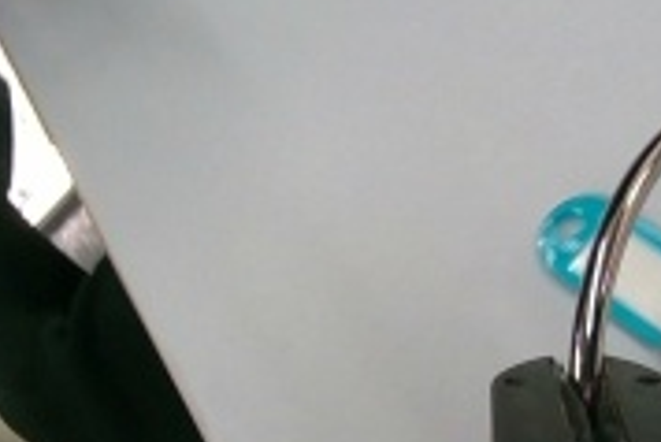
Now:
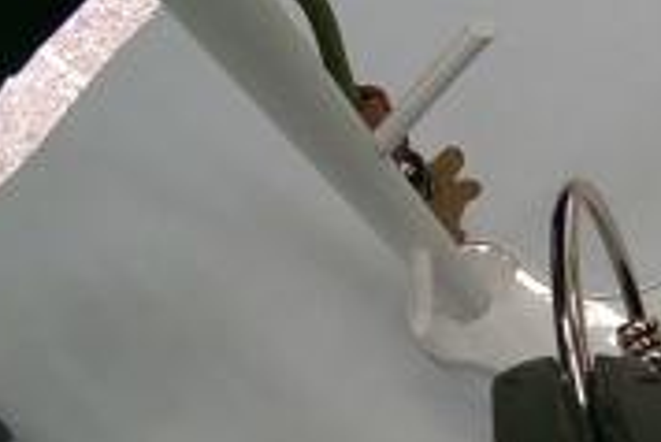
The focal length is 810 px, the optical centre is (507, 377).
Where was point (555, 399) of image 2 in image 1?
on the gripper
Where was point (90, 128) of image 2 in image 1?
out of view
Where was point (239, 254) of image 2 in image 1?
out of view
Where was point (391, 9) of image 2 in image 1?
out of view
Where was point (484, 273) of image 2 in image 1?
out of view
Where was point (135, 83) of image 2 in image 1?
out of view
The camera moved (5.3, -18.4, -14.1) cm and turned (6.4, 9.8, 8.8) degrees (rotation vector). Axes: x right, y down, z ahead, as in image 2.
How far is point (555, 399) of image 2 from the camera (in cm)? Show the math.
Match in image 1: it moves with the camera, so can't triangulate
Depth ≈ 10.6 cm
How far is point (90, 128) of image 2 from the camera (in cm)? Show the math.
Match in image 1: out of view, so can't triangulate
Depth ≈ 46.2 cm
